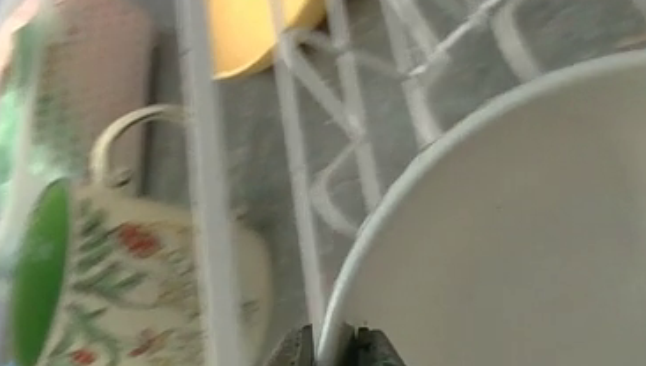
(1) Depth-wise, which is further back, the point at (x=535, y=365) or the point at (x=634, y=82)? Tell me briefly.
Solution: Farther: the point at (x=535, y=365)
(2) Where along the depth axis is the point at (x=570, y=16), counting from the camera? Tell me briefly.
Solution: The depth is 0.283 metres.
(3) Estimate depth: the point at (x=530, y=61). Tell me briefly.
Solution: Roughly 0.294 metres.
